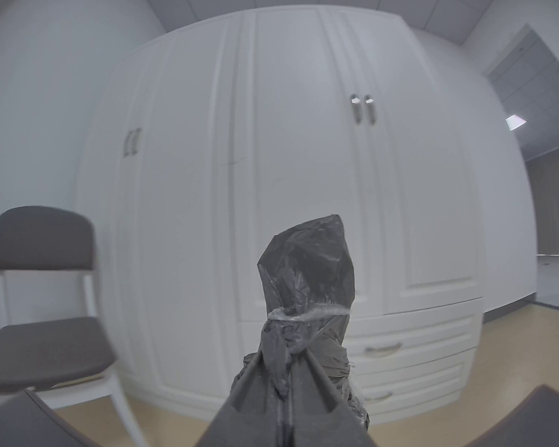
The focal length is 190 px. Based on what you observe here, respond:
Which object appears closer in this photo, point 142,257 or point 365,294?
point 365,294

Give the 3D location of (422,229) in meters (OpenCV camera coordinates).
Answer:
(0.399, 0.008, 0.447)

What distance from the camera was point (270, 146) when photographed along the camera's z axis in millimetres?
514

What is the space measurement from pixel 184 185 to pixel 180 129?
0.676 feet

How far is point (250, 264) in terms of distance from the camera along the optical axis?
47.8cm

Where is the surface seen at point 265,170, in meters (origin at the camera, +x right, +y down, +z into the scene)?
(-0.037, -0.145, 0.506)

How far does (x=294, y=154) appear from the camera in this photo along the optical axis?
1.658 feet

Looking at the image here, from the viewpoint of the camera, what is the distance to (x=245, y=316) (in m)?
0.46

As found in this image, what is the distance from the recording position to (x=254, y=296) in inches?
18.30

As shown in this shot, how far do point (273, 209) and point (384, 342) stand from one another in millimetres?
480

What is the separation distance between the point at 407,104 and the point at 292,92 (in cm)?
38.2

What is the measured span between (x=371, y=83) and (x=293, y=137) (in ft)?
1.16

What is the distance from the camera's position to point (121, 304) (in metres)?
0.50

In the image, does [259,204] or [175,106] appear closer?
[259,204]

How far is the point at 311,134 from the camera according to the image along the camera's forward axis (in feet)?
1.67

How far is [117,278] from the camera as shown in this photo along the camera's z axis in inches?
20.27

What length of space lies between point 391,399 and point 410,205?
60.3 cm

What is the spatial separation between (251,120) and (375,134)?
366 mm

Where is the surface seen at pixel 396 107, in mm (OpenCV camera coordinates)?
(374, -382, 500)

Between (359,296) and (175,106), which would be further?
(175,106)

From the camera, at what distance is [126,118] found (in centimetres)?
59.8
